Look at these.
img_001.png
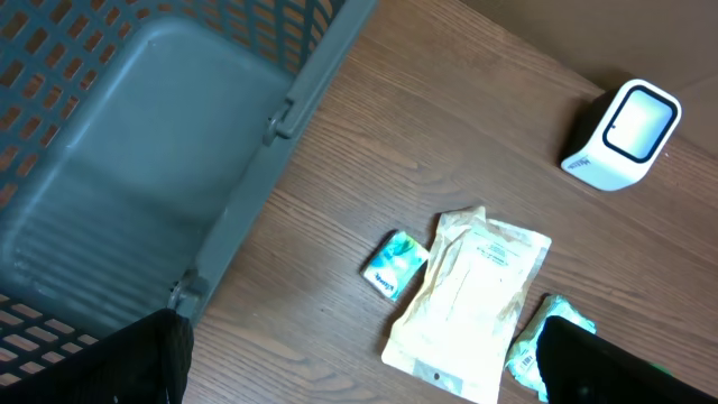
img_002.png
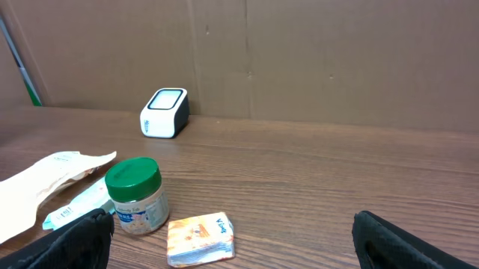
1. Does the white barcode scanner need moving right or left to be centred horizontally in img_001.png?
Left
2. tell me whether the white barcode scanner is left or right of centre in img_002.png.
Left
